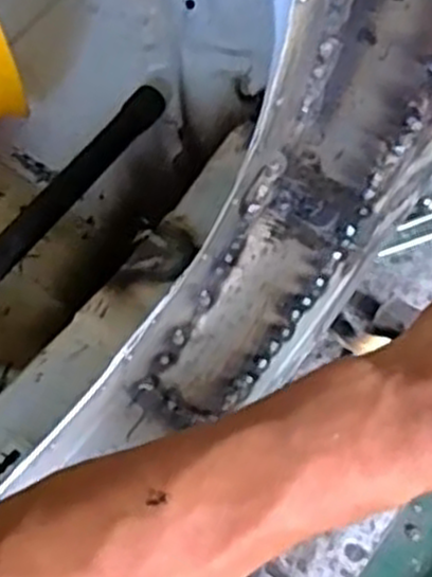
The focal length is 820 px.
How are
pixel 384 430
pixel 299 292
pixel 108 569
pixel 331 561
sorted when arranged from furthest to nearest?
pixel 331 561
pixel 299 292
pixel 384 430
pixel 108 569

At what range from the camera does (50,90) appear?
2.449ft

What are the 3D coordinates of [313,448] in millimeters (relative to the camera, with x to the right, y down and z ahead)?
(34, 57, 298)

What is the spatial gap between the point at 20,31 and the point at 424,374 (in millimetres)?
588

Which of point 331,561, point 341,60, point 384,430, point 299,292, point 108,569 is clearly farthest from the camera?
point 331,561

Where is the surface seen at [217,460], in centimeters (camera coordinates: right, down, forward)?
(0.0, 6.1, 29.0)

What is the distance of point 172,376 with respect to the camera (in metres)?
0.523

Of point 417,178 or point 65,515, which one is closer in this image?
point 65,515

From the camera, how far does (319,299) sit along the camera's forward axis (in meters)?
0.525

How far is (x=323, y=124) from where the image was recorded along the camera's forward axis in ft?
1.598

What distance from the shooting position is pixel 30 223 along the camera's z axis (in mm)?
606

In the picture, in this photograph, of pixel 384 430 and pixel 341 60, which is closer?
pixel 384 430

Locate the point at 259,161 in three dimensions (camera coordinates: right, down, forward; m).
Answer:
(0.023, -0.070, 0.470)

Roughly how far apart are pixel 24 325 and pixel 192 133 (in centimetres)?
21.0

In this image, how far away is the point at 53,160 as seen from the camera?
72.0cm

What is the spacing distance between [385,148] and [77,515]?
0.289 m

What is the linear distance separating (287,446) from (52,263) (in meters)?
0.413

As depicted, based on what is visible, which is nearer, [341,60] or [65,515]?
[65,515]

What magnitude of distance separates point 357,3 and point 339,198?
0.113 m

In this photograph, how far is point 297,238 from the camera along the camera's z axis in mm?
518

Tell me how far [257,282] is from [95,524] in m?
0.274

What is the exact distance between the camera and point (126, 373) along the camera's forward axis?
1.613 ft

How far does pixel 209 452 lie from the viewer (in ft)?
0.955
